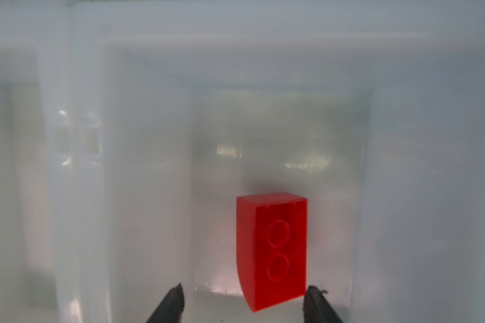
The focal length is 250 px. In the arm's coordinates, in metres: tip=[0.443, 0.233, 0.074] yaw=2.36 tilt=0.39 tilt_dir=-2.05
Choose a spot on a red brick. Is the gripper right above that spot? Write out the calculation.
Red brick: at (273, 251)
Spot straight below the gripper: (244, 261)
Offset right in the image ≈ 0.014 m
Offset up in the image ≈ 0.007 m
Image right, in the arm's axes = (cos(yaw), sin(yaw)) = (cos(2.36), sin(2.36)) = (-0.710, 0.704)
Image up, in the arm's axes = (-sin(yaw), cos(yaw)) = (-0.704, -0.710)
Move = offset right × image right + offset up × image up = 0.014 × (-0.710, 0.704) + 0.007 × (-0.704, -0.710) = (-0.015, 0.005) m
Goal = tip + move = (0.443, 0.233) + (-0.015, 0.005) = (0.428, 0.238) m
Distance to move = √((-0.015)² + 0.005²) = 0.016 m
Lined up (within 0.02 m)? 0.016 < 0.02, so yes
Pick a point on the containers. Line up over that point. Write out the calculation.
Containers: at (289, 24)
Spot straight below the gripper: (244, 261)
Offset right in the image ≈ 0.016 m
Offset up in the image ≈ 0.085 m
Image right, in the arm's axes = (cos(yaw), sin(yaw)) = (cos(2.36), sin(2.36)) = (-0.710, 0.704)
Image up, in the arm's axes = (-sin(yaw), cos(yaw)) = (-0.704, -0.710)
Move = offset right × image right + offset up × image up = 0.016 × (-0.710, 0.704) + 0.085 × (-0.704, -0.710) = (-0.071, -0.049) m
Goal = tip + move = (0.443, 0.233) + (-0.071, -0.049) = (0.372, 0.184) m
Distance to move = √((-0.071)² + (-0.049)²) = 0.086 m
Lined up already (within 0.02 m)? 0.086 ≥ 0.02, so no
